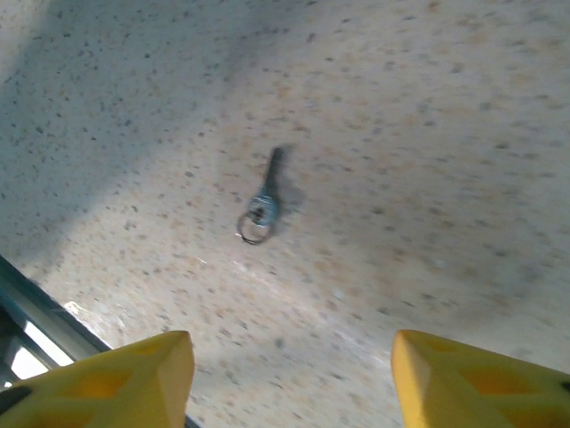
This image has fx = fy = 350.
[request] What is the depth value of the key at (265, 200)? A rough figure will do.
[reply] 0.16 metres.
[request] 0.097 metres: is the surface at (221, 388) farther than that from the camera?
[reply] Yes.
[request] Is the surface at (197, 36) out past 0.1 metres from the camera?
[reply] Yes.
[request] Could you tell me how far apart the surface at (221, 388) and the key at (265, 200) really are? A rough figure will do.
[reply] 0.09 metres.
